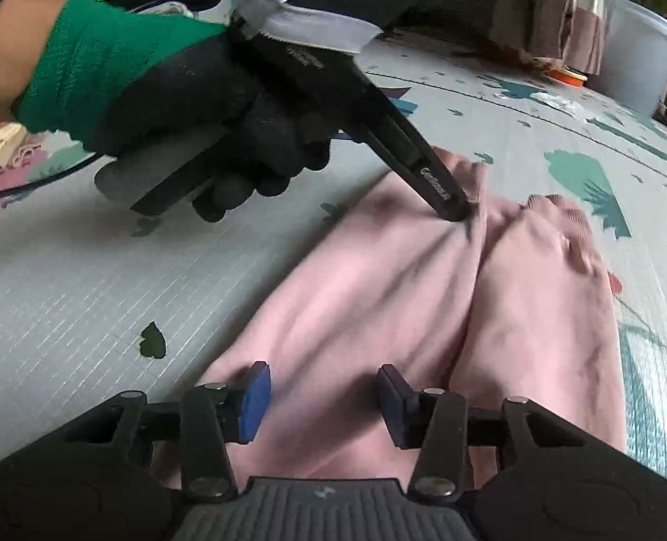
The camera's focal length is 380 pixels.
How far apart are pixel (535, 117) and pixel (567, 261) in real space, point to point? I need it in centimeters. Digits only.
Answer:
43.6
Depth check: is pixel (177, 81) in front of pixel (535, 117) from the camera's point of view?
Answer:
Yes.
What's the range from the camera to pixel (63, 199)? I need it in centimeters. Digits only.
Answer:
28.6
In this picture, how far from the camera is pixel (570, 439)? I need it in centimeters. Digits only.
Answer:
6.5
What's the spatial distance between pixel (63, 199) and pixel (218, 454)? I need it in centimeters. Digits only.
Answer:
33.1
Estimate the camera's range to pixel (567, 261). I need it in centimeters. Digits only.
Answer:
23.1
